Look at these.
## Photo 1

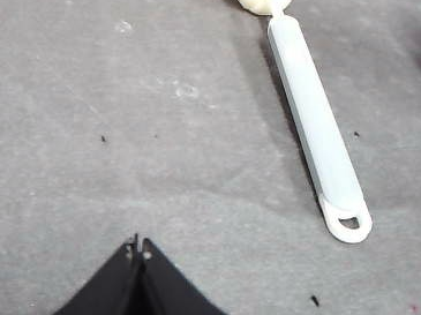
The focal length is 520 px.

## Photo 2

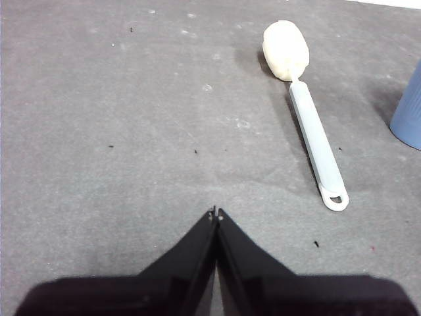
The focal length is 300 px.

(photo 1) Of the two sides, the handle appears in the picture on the right.
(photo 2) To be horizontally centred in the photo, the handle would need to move left.
